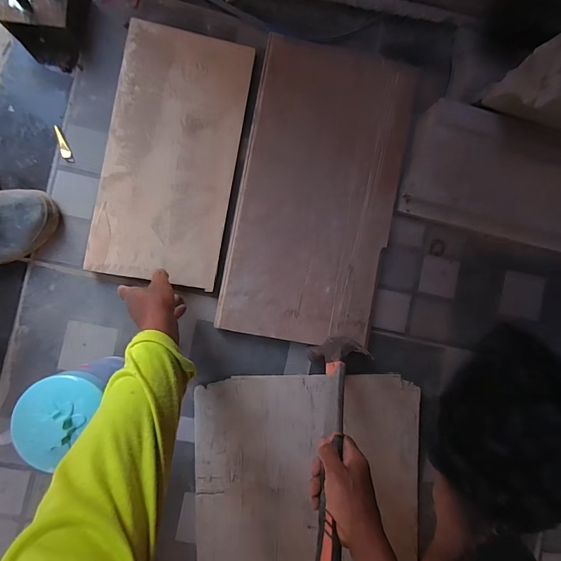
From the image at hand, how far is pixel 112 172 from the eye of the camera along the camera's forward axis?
0.530 m

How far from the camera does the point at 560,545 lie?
601 millimetres

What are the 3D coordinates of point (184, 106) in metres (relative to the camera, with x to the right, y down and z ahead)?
(-0.161, -0.291, 0.542)

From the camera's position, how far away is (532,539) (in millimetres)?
598

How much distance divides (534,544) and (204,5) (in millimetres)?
1133

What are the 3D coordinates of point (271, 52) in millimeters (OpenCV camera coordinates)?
(-16, -384, 547)

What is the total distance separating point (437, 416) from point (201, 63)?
2.351ft

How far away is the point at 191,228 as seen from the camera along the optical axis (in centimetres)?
54.7

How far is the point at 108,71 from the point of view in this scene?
0.544 m

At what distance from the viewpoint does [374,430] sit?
0.558m

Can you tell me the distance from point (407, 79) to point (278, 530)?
0.811 metres

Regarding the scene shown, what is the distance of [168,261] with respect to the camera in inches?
21.32

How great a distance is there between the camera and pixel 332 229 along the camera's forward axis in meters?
0.577

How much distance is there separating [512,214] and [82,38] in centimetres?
80.4

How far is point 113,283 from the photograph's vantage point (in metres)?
0.549

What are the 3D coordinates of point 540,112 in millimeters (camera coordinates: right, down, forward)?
(400, -258, 499)

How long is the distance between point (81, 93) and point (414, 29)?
590 millimetres

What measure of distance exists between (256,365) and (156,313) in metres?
0.205
